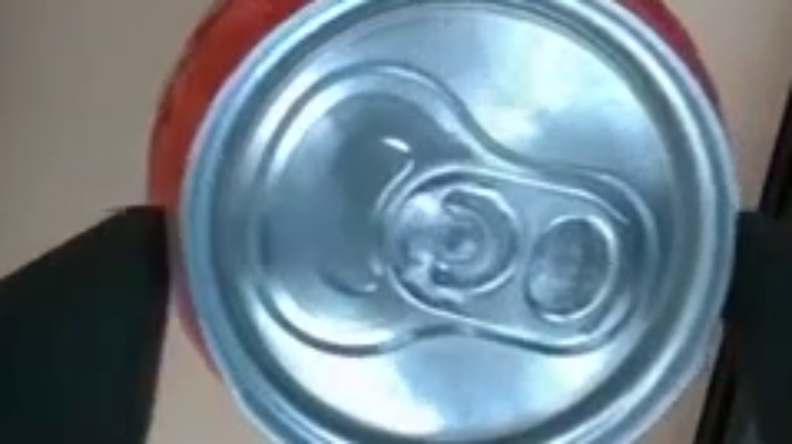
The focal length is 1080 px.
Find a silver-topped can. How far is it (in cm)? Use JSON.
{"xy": [445, 167], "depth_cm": 10.1}
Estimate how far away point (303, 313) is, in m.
0.10
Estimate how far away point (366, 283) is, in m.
0.10
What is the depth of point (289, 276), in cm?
10.3
